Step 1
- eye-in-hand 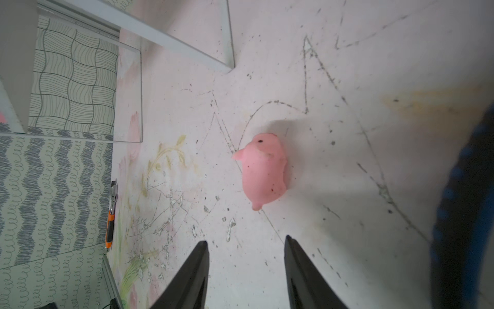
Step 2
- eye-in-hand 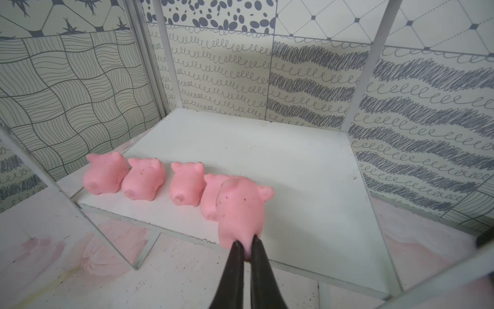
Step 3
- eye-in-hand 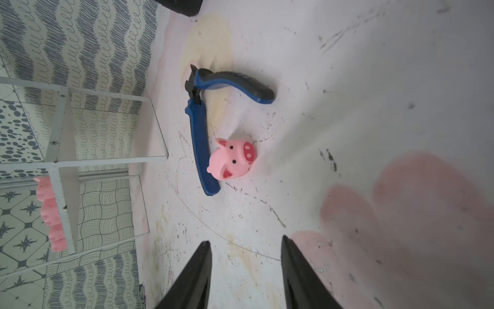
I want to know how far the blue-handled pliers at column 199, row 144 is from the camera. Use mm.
It's about 204 mm away.
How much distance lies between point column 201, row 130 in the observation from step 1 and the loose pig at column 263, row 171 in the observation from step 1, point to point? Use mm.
Around 121 mm, point to point.
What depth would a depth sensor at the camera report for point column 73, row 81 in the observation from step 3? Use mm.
Somewhere near 449 mm.
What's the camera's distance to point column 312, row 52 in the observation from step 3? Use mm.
Maybe 110 mm.
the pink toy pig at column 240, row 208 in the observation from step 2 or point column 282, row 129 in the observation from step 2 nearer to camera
It looks like the pink toy pig at column 240, row 208 in the observation from step 2 is nearer.
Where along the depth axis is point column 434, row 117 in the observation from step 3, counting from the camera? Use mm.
It's roughly 71 mm from the lens.
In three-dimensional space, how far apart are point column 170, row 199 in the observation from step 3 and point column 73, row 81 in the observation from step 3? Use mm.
Straight line: 411 mm.
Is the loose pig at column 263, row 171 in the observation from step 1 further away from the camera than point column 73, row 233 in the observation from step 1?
no
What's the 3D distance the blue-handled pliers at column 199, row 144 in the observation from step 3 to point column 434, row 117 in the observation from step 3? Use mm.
Approximately 187 mm.
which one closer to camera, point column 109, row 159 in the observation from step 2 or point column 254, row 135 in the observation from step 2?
Point column 109, row 159 in the observation from step 2 is in front.
